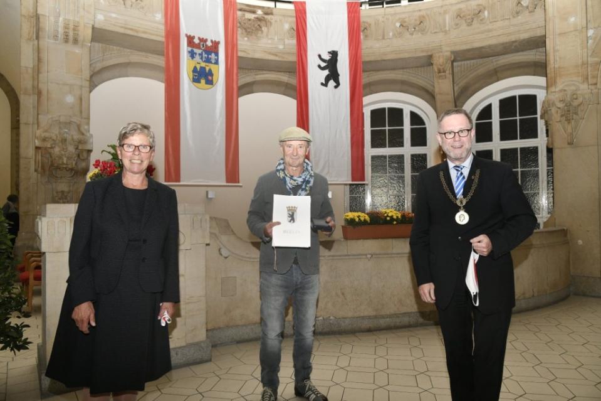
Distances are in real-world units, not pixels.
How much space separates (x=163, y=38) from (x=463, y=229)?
24.5ft

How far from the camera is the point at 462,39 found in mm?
8500

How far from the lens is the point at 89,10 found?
24.0ft

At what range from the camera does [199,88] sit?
20.4 ft

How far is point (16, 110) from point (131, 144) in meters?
10.5

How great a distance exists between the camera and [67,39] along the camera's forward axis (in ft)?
23.6

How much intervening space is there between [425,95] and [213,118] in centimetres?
549

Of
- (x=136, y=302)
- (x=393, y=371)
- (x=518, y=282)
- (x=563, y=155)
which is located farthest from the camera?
(x=563, y=155)

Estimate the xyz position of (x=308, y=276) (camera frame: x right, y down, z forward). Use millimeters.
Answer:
(48, 486, 2799)

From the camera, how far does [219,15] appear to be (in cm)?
641

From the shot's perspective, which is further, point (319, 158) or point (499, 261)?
point (319, 158)

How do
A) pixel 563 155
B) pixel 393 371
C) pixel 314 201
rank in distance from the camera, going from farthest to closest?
pixel 563 155, pixel 393 371, pixel 314 201

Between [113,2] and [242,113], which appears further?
[242,113]

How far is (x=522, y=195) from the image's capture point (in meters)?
2.08

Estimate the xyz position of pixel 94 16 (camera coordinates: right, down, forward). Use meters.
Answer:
(-3.48, -3.12, 7.39)

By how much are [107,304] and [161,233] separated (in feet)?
1.31

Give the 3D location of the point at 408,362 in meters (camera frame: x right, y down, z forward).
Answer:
(0.94, 1.42, 3.82)

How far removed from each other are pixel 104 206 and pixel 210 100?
177 inches

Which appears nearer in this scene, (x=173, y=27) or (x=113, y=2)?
(x=173, y=27)

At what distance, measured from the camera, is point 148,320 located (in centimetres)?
208

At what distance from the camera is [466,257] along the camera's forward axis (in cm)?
206

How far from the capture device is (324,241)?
15.4 ft

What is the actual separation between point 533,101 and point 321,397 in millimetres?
8379
